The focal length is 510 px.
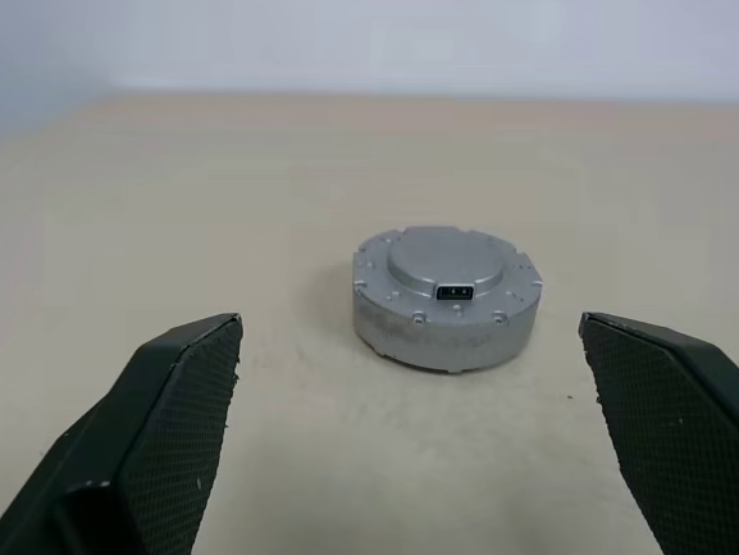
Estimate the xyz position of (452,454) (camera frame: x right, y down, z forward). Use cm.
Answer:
(3.0, 6.4, 18.0)

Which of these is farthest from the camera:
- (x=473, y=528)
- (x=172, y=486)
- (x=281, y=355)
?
(x=281, y=355)

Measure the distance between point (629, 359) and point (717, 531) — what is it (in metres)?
0.028

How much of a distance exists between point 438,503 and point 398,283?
0.303ft

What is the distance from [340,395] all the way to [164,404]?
14.5cm

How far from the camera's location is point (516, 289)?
0.218m

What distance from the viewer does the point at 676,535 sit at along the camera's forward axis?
0.233 ft

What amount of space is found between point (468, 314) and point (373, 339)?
0.044 meters

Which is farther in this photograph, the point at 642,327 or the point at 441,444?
the point at 441,444

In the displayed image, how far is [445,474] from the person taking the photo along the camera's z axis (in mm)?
171

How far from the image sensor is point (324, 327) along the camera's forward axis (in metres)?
0.244

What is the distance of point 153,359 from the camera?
2.88 inches

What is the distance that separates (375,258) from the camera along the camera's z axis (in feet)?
0.772

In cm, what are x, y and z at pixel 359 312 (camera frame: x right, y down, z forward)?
(-0.5, 1.5, 22.4)

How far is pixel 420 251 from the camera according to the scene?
0.760 ft

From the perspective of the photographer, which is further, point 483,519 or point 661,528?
point 483,519

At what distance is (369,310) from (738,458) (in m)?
0.162

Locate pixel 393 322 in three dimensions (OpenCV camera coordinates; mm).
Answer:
(10, 19, 210)

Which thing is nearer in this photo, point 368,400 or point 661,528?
point 661,528

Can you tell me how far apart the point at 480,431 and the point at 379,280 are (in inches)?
3.00

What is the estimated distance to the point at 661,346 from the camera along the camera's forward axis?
0.077m

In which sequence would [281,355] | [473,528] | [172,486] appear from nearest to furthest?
1. [172,486]
2. [473,528]
3. [281,355]

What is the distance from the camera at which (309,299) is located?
263mm
